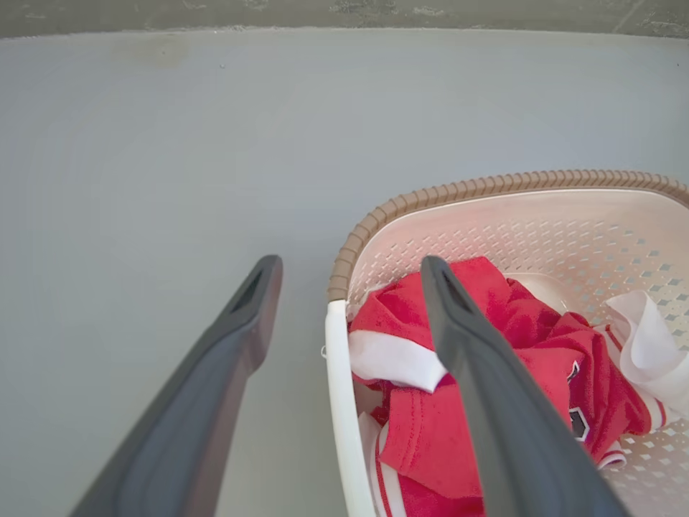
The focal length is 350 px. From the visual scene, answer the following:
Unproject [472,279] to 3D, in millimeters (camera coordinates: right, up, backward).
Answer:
(99, -16, -273)

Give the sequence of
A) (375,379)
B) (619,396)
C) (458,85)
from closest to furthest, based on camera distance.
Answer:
(375,379)
(619,396)
(458,85)

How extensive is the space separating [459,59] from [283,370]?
0.44 metres

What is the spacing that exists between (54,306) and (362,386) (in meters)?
0.27

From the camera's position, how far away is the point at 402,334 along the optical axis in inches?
8.17

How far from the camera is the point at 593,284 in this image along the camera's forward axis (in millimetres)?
301

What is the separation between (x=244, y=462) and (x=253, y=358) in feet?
0.77

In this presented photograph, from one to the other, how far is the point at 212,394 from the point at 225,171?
0.32 metres

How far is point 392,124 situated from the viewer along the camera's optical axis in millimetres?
402

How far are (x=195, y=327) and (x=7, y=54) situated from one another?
387 mm

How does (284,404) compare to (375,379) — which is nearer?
(375,379)

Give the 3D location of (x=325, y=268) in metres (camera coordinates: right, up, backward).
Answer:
(-0.018, -0.009, -0.332)

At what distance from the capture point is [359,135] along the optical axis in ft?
1.28

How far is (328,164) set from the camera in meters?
0.37

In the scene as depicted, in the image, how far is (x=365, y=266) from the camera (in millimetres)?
220

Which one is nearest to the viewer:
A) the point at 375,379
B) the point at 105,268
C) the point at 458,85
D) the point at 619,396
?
the point at 375,379

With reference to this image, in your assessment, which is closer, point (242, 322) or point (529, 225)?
point (242, 322)

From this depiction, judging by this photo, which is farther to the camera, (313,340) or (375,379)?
(313,340)

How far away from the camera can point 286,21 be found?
424 mm

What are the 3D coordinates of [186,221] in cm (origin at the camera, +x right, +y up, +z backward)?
(-15.0, 3.5, -32.8)

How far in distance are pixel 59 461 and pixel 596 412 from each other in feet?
1.29

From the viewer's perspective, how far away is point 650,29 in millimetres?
558

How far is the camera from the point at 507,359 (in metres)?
0.07
